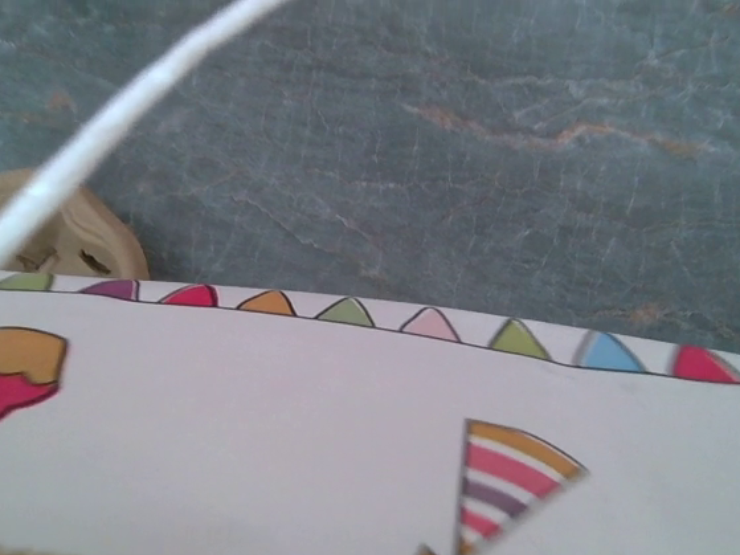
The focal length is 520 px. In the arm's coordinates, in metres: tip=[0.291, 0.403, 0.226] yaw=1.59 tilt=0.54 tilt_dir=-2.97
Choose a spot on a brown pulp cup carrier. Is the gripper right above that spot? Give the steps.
Brown pulp cup carrier: at (85, 240)
Spot straight below the gripper: (373, 399)
Offset right in the image ≈ -0.144 m
Offset up in the image ≈ 0.085 m
Image right, in the arm's axes = (cos(yaw), sin(yaw)) = (cos(1.59), sin(1.59)) = (-0.019, 1.000)
Image up, in the arm's axes = (-sin(yaw), cos(yaw)) = (-1.000, -0.019)
Move = offset right · image right + offset up · image up = -0.144 · (-0.019, 1.000) + 0.085 · (-1.000, -0.019) = (-0.082, -0.146) m
Goal = tip + move = (0.291, 0.403) + (-0.082, -0.146) = (0.209, 0.257) m
Length of the move = √((-0.082)² + (-0.146)²) = 0.167 m
Lined up (within 0.02 m)? 0.167 ≥ 0.02, so no
